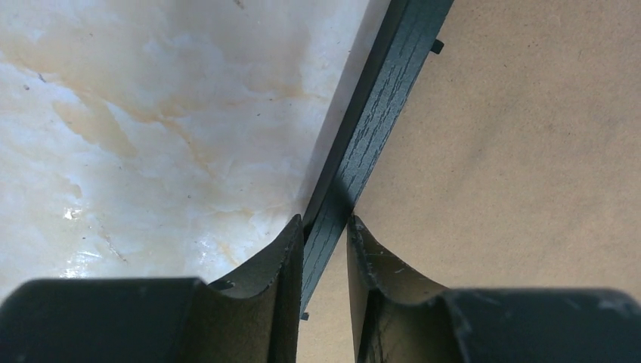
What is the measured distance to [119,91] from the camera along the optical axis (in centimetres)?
11.4

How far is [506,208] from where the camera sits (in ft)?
0.551

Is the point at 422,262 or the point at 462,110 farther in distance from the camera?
the point at 422,262

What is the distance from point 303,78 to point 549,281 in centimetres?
20.3

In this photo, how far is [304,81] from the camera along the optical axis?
12.4cm

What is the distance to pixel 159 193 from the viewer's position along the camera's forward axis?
0.137 metres

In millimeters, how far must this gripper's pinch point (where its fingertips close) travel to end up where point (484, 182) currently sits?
80

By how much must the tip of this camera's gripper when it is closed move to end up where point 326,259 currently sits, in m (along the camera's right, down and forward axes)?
(0.000, 0.018, 0.008)

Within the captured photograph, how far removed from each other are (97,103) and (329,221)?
0.324 feet

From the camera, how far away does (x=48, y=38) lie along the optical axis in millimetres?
102

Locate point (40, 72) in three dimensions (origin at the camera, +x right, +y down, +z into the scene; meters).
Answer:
(-0.094, -0.036, 0.106)

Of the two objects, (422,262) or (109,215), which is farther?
(422,262)

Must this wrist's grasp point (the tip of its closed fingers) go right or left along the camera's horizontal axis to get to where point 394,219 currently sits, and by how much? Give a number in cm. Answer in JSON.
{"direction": "right", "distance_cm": 3.5}

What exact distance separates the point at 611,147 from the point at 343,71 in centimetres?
13.9

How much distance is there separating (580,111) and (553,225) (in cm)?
6.8

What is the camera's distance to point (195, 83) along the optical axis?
11.7 cm

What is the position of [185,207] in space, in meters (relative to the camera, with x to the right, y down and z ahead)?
(-0.062, 0.011, 0.143)

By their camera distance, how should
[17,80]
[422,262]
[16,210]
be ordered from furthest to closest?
1. [422,262]
2. [16,210]
3. [17,80]

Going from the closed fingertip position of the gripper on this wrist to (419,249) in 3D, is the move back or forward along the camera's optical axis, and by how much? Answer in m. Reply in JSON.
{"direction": "forward", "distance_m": 0.029}

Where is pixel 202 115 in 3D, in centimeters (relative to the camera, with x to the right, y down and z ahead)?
(-4.7, -2.5, 12.3)

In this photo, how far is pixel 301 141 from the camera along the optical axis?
5.38 inches

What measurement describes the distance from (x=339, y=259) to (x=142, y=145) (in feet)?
0.357

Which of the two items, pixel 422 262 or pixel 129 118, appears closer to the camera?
pixel 129 118

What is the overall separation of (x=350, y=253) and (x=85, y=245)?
0.117m

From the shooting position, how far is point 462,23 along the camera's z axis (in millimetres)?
117

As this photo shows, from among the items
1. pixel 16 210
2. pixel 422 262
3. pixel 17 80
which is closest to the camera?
pixel 17 80

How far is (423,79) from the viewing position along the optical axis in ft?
0.416
